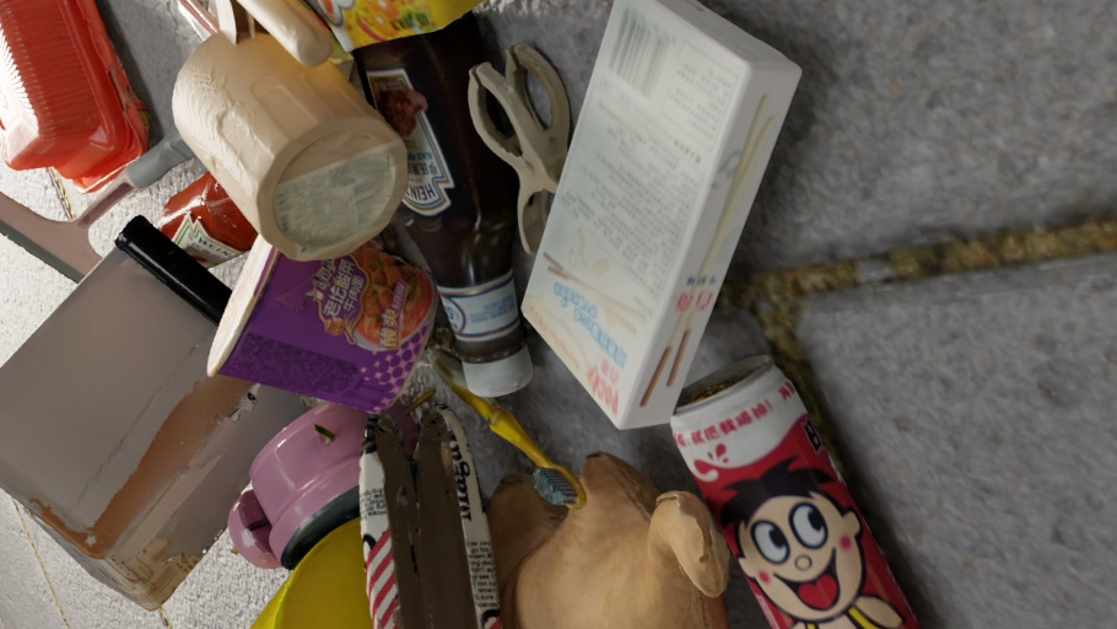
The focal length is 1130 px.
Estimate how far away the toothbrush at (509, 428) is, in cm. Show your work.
Edges: (426, 354), (578, 505)
Real size parallel to the image plane ~ 11.0 cm
Size in the image = sqrt((578 - 426)**2 + (505 - 354)**2) = 214 px
Depth = focal length * real size / size in the image = 1130 * 11.0 / 214 = 58.1 cm
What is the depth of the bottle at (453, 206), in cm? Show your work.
Edges: (416, 35), (504, 396)
Real size parallel to the image plane ~ 18.6 cm
Size in the image = sqrt((504 - 416)**2 + (396 - 35)**2) = 372 px
Depth = focal length * real size / size in the image = 1130 * 18.6 / 372 = 56.5 cm
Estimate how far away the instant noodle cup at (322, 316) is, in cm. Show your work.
Edges: (231, 293), (427, 342)
Real size parallel to the image plane ~ 11.0 cm
Size in the image = sqrt((427 - 231)**2 + (342 - 293)**2) = 202 px
Depth = focal length * real size / size in the image = 1130 * 11.0 / 202 = 61.5 cm
